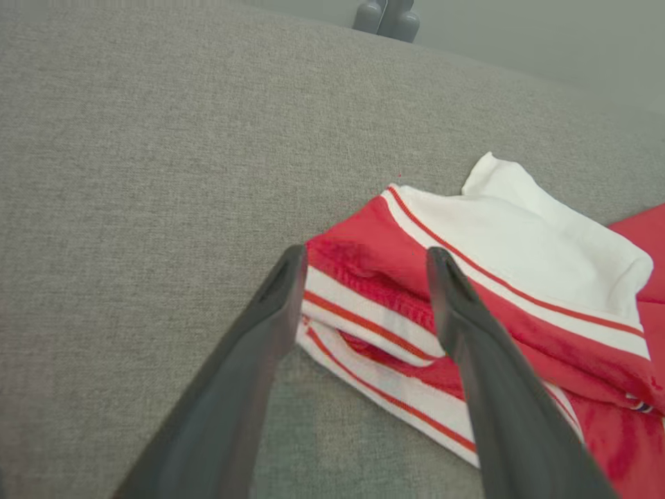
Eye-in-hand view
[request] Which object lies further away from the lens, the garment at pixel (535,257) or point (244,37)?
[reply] In terms of distance to the camera, between the garment at pixel (535,257) and point (244,37) the larger belongs to point (244,37).
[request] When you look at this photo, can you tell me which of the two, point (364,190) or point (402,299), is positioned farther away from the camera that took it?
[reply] Of point (364,190) and point (402,299), the more remote from the camera is point (364,190).
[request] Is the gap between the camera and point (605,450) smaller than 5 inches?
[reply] no
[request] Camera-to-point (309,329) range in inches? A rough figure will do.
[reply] The camera is separated from point (309,329) by 6 inches.
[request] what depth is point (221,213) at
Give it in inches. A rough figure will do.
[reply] Along the camera's viewing axis, point (221,213) is 7 inches out.
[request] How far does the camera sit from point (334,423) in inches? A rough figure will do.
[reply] From the viewpoint of this photo, point (334,423) is 6 inches away.
